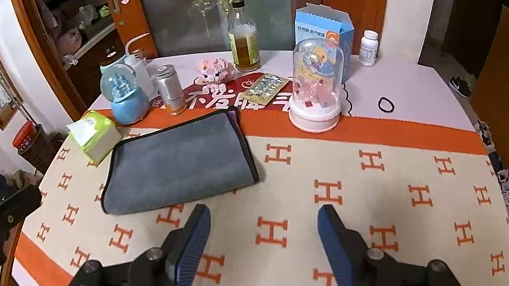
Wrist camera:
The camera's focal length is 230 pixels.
What's the spatial distance between the domed toy at 316,86 and the blue box at 323,30? The actual distance between the domed toy at 316,86 and the blue box at 323,30 is close to 0.157 m.
distance from camera to the blue box at 323,30? The camera's distance to the blue box at 323,30 comes out to 0.434 m.
Can you tell how far the domed toy at 316,86 is from the camera? The distance between the lens and the domed toy at 316,86 is 0.385 m.
Not the length, the width: how wide is the domed toy at 316,86? Measured across, the domed toy at 316,86 comes to 0.089 m.
